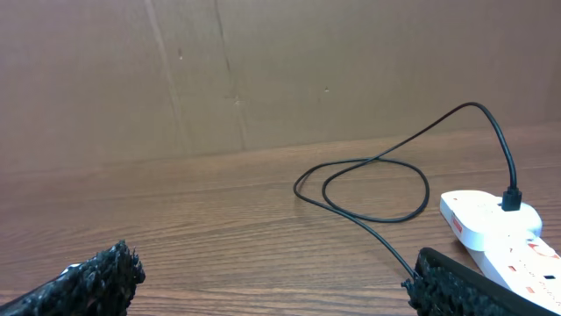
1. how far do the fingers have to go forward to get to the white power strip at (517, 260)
about 128 mm
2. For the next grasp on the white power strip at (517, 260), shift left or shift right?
right
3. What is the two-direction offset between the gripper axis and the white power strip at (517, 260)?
right 221 mm and down 125 mm
